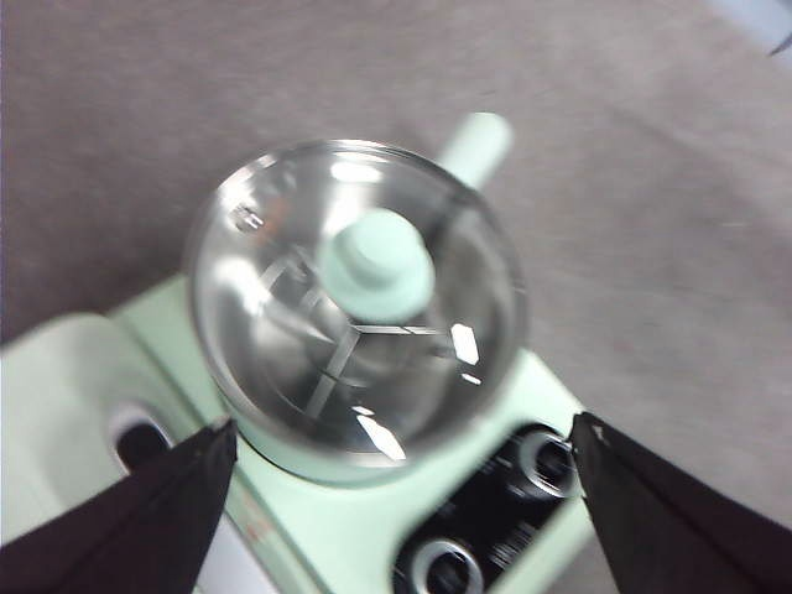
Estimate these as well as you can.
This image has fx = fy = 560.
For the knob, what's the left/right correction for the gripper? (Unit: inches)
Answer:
left 0.5
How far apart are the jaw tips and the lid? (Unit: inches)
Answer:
4.5
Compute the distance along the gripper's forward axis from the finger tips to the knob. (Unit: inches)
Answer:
4.1
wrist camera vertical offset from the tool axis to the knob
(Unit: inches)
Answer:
up 0.3
